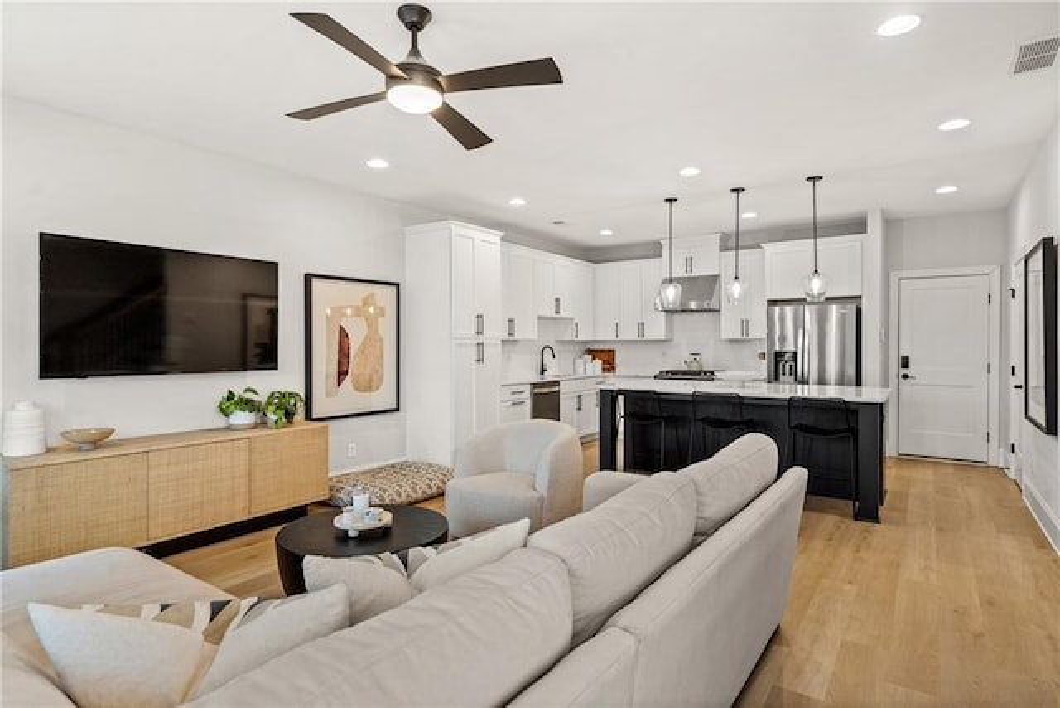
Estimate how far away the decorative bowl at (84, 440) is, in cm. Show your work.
Edges: (60, 435), (114, 432)
True size ≈ 30.9 cm
Size in pixels = √((114 − 60)² + (435 − 432)²) = 54 px
Focal length ≈ 590 px
Depth = focal length × true size ÷ size in pixels = 590 × 30.9 ÷ 54 = 337.6 cm
